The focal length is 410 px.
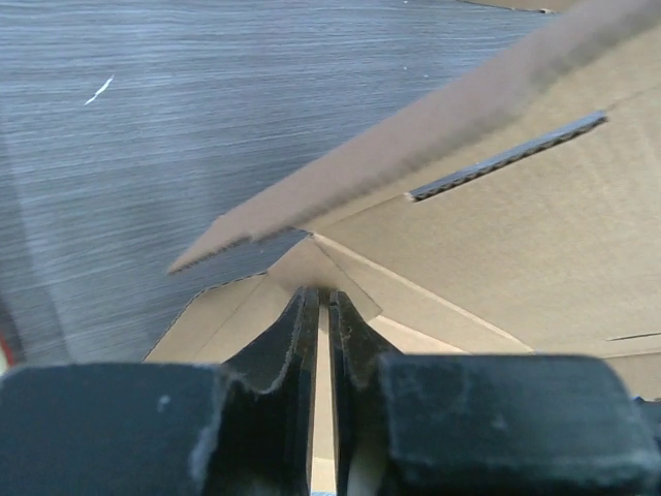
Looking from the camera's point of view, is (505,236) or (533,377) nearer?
(533,377)

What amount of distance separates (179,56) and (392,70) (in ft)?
0.558

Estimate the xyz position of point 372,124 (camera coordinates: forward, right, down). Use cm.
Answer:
(33.3, 3.3, -10.3)

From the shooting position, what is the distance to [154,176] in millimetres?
267

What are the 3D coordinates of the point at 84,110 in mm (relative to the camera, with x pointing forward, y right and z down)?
(251, -155, -88)

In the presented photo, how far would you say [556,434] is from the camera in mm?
31

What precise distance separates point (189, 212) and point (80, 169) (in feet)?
0.228

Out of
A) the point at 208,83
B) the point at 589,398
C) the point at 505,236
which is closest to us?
the point at 589,398

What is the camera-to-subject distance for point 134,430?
3.1cm

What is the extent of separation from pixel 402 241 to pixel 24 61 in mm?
255

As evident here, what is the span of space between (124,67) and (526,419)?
303mm

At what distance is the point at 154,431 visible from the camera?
3.1 centimetres

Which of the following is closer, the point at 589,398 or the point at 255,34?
the point at 589,398

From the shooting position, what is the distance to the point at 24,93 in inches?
9.42

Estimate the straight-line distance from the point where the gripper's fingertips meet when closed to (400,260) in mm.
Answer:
32

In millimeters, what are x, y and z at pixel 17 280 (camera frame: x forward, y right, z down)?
(238, -186, 18)

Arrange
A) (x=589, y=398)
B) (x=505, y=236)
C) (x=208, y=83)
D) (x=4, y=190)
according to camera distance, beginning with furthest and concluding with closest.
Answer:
1. (x=208, y=83)
2. (x=4, y=190)
3. (x=505, y=236)
4. (x=589, y=398)

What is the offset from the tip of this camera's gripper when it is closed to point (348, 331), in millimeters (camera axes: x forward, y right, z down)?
(-49, 8, 2)

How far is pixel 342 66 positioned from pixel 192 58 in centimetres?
11.4

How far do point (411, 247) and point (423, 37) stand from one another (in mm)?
284

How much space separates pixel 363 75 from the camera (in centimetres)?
32.9

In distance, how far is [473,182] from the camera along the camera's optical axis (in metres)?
0.115

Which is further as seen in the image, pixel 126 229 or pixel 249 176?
pixel 249 176

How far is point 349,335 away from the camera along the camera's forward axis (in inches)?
3.84

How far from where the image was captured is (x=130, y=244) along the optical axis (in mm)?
262

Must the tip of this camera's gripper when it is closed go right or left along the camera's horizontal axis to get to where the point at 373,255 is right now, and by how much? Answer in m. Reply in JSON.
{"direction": "right", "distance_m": 0.019}

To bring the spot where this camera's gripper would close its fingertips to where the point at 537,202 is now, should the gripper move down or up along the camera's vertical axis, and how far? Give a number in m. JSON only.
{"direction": "up", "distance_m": 0.033}
